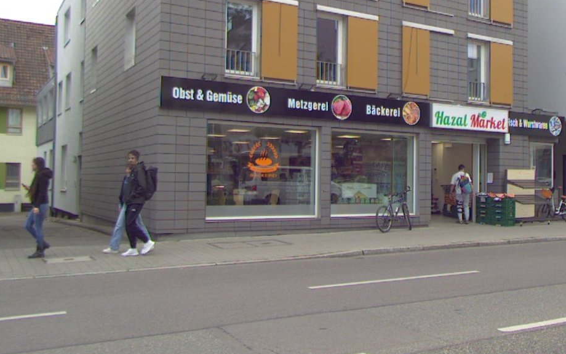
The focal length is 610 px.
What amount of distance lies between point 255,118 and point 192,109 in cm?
153

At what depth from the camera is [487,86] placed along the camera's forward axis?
1781cm

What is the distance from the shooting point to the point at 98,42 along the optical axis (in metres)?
19.2

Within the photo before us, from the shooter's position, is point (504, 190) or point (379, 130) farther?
point (504, 190)

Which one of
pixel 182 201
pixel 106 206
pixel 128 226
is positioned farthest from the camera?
pixel 106 206

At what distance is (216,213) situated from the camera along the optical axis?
46.7ft

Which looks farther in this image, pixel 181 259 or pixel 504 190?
pixel 504 190

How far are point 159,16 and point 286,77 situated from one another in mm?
3272

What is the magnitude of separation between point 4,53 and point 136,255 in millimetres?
35579

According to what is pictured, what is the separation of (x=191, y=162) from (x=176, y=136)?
0.67 m

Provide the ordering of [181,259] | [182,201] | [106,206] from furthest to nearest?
[106,206] > [182,201] > [181,259]

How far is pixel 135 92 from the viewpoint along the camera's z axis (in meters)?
14.8

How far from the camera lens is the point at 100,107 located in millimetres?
18610

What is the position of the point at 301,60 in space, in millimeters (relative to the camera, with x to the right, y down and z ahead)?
(483, -2785, 14992)

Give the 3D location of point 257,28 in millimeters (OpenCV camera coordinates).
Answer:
(-584, -3401, 14426)

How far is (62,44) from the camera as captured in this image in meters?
26.7

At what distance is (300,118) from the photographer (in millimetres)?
14986

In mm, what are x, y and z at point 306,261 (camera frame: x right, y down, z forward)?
(408, 1376, 10291)

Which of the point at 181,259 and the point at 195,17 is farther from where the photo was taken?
the point at 195,17

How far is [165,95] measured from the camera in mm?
13240

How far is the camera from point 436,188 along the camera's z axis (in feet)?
70.1

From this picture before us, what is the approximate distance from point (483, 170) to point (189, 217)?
969 centimetres

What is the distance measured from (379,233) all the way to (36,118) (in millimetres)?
27049
